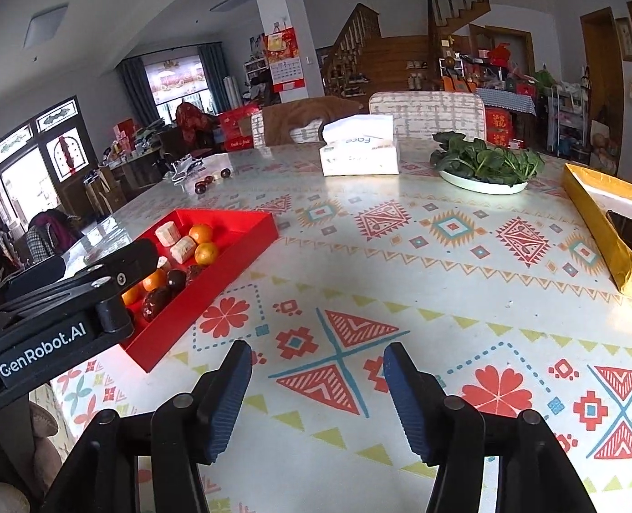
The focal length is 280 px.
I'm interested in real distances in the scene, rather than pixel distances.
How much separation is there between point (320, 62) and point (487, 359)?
404.1cm

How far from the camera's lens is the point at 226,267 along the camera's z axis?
0.295 meters

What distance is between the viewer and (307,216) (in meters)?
0.398

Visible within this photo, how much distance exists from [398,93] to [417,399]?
100.4 cm

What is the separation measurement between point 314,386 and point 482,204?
33.4 cm

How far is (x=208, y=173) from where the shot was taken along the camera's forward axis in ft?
2.559

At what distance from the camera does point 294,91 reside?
2.440 metres

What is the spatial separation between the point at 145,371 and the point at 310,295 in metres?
0.179

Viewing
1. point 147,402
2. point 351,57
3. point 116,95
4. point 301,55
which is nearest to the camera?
point 147,402

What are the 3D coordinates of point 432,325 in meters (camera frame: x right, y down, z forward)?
(0.094, 0.054, 0.206)

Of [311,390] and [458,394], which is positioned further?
[311,390]

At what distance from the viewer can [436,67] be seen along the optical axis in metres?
2.156

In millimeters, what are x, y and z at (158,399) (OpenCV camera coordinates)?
(-136, 121, 189)

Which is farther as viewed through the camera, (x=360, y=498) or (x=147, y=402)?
(x=147, y=402)

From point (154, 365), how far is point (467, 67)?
3.250m

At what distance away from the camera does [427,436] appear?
61 mm

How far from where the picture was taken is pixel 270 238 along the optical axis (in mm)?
352

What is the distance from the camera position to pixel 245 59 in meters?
5.621

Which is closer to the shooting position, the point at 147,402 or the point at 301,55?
the point at 147,402

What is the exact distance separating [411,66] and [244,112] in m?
2.366

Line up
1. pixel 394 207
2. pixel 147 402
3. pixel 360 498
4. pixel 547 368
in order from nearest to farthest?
pixel 360 498, pixel 547 368, pixel 147 402, pixel 394 207

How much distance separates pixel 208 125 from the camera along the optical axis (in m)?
3.347

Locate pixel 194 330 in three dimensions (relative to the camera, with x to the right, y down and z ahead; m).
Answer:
(-0.122, 0.073, 0.253)
